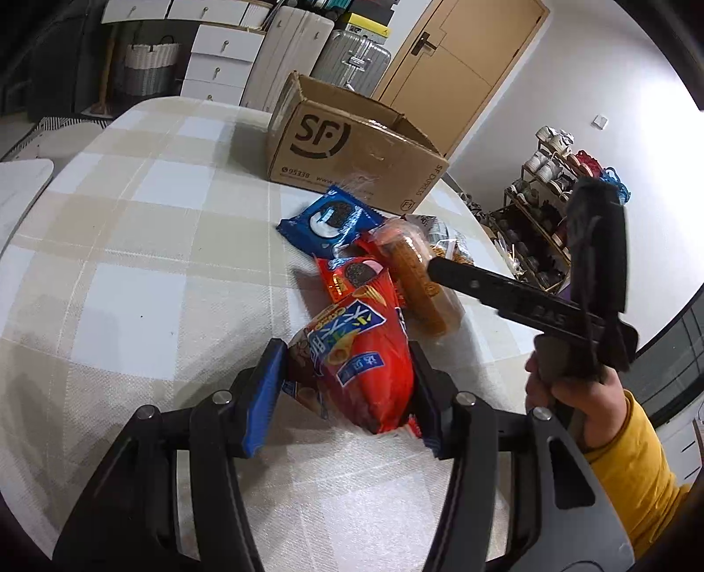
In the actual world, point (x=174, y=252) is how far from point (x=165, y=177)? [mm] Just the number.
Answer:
118
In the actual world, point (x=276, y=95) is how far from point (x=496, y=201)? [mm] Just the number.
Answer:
2096
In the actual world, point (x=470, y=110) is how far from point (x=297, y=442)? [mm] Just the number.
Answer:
3160
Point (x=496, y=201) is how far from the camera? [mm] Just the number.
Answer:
2223
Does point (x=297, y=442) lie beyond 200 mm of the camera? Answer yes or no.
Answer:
no
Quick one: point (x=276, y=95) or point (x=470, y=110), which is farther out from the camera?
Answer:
point (x=470, y=110)
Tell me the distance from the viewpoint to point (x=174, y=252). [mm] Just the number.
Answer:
190
